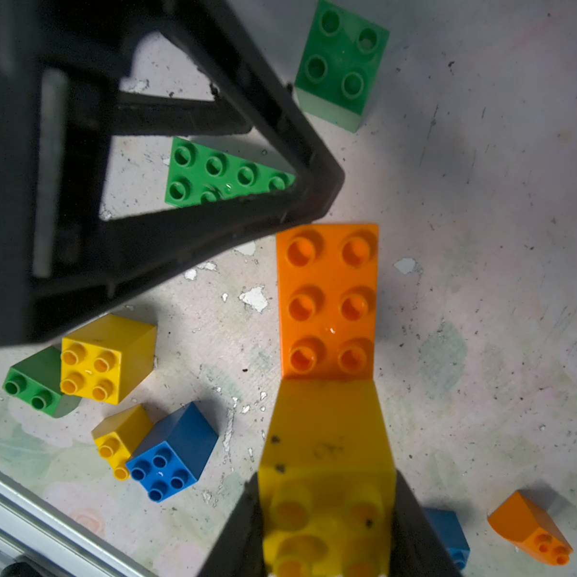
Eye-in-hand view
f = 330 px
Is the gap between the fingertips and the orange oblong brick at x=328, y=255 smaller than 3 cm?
no
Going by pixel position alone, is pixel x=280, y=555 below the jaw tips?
yes
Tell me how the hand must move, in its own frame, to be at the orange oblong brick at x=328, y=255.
0.2 cm to the right, 5.4 cm up, 3.4 cm forward
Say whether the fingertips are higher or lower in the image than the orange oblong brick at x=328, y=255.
lower
